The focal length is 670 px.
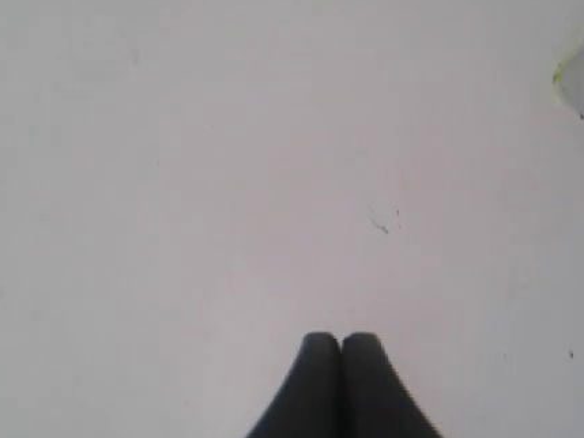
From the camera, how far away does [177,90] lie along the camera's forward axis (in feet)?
1.814

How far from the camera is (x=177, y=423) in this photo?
461 millimetres

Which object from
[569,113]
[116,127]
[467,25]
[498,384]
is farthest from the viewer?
[116,127]

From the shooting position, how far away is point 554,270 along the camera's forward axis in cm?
44.2

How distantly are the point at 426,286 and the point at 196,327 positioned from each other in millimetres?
164

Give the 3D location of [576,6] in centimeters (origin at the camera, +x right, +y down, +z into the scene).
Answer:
(21.8, -16.3, 50.2)

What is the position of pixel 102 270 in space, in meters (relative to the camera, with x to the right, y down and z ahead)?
(-0.141, 0.038, 0.512)

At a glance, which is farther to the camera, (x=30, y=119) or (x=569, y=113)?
(x=30, y=119)

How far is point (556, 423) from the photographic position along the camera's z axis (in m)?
0.411

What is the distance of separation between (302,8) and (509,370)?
0.327 m

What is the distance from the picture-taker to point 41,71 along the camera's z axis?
23.15 inches

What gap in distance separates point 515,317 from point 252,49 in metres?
0.295

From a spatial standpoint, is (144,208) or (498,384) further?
(144,208)

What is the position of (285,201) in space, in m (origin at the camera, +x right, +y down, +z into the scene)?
(-0.005, -0.013, 0.500)

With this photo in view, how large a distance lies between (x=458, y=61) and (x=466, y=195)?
0.110m

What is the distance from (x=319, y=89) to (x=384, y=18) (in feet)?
0.263

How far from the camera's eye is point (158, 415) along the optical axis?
46.5cm

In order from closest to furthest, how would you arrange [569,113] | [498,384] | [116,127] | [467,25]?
[498,384] < [569,113] < [467,25] < [116,127]

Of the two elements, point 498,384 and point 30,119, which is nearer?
point 498,384

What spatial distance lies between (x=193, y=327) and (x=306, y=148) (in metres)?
0.156

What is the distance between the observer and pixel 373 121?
50.7 centimetres

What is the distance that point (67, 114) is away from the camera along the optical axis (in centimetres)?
56.7

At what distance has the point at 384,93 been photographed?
0.513 meters
